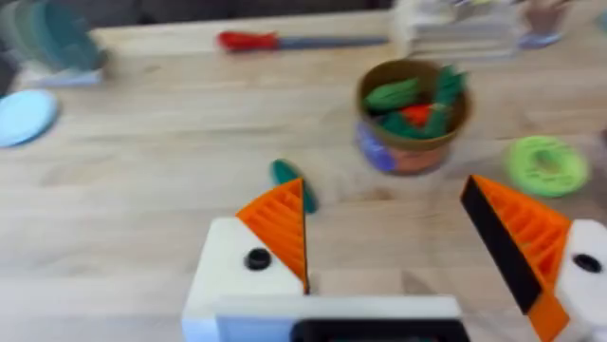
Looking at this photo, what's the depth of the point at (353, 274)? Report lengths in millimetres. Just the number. 420
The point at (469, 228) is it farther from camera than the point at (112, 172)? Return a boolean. False
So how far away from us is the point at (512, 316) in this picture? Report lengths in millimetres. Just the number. 383
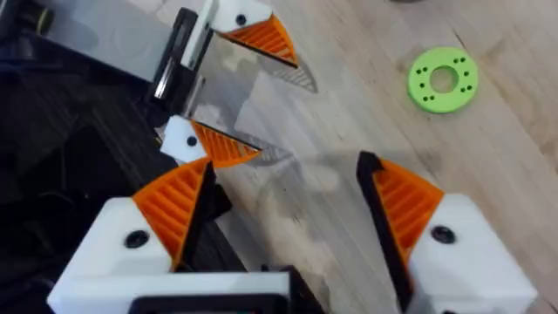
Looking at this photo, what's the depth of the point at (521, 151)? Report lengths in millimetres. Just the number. 434
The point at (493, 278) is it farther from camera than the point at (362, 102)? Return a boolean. False
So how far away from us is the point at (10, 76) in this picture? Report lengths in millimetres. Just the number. 1580
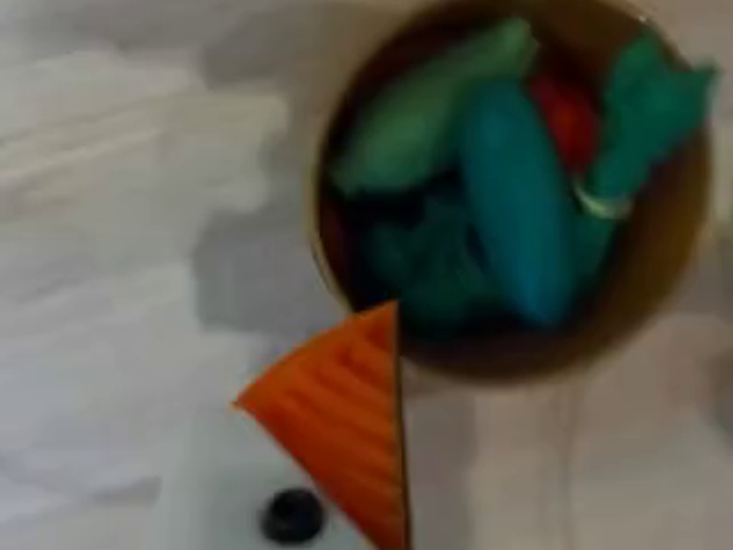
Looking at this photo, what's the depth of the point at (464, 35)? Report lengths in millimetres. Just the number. 294
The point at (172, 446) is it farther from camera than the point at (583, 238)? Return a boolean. True
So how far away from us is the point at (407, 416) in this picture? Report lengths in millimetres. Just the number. 381
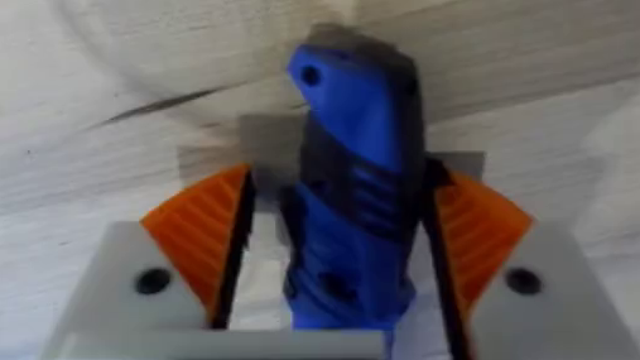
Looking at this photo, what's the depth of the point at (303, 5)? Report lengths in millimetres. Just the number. 164
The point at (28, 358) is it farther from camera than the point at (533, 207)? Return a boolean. True
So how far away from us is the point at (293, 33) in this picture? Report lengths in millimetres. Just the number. 169
